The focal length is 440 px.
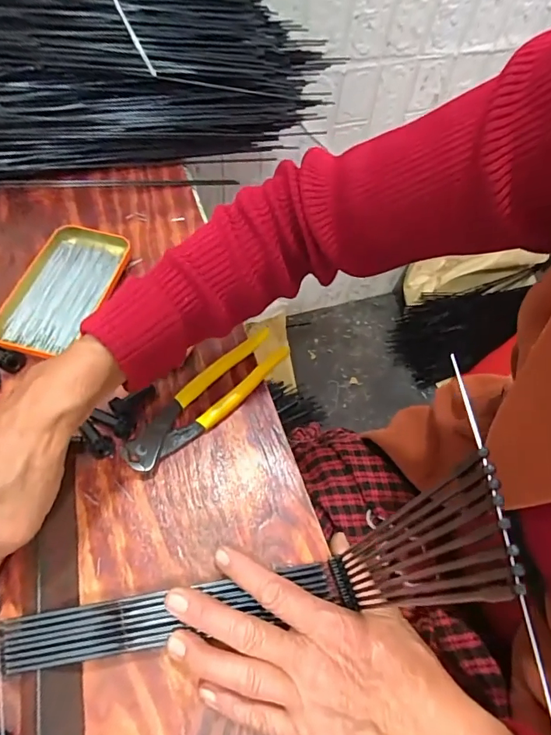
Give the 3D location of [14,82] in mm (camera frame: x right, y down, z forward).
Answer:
(-278, -303, 483)

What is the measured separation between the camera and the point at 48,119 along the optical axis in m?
0.49

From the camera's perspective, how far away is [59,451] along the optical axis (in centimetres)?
24.8

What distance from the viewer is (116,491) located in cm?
33.0

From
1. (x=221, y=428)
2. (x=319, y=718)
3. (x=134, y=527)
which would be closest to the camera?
(x=319, y=718)

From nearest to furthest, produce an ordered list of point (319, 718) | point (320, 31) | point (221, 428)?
point (319, 718)
point (221, 428)
point (320, 31)

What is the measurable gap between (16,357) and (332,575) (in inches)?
12.03

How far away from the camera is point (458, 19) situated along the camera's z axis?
2.512ft

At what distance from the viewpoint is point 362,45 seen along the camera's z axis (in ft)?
2.50

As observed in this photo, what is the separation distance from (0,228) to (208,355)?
274mm

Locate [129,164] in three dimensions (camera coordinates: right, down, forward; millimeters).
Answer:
(-168, -232, 517)

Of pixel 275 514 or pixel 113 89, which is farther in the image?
pixel 113 89

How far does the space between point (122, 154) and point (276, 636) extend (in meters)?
0.51

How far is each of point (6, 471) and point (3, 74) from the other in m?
0.46

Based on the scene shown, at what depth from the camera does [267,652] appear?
0.26 m

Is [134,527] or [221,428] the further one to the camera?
[221,428]

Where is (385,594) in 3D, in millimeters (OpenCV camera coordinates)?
(75, 154, 293)

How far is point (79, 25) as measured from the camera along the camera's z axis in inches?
19.29

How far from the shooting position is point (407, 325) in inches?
50.82

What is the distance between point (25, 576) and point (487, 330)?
1.22 meters

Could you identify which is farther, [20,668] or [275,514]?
[275,514]

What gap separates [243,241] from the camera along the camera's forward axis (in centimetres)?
28.8

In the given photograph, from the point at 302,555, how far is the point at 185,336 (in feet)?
0.58
